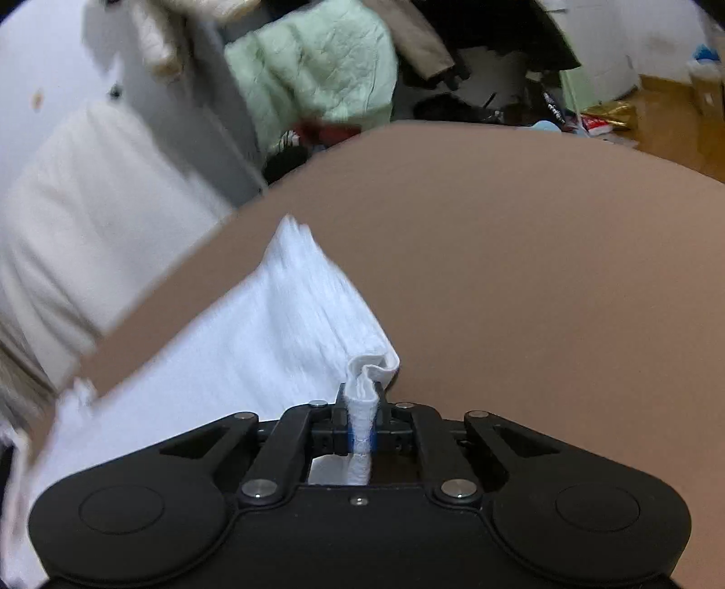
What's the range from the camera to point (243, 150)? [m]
0.870 m.

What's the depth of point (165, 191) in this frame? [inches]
28.7 in.

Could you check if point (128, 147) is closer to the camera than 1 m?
Yep.

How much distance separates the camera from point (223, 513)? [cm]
4.8 cm.

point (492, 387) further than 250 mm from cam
Nope.

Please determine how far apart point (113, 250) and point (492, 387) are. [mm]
935 mm.

